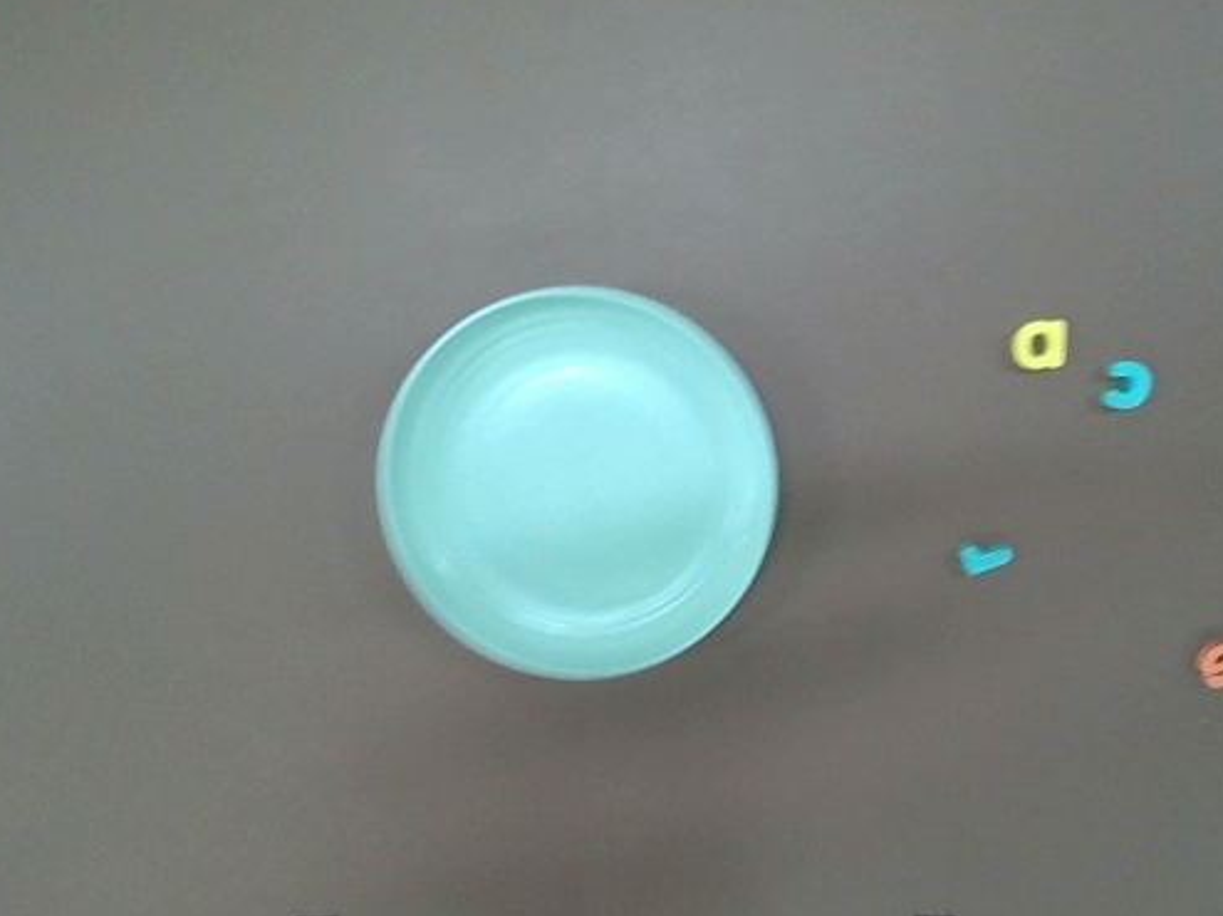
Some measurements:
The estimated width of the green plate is 19.8 centimeters.
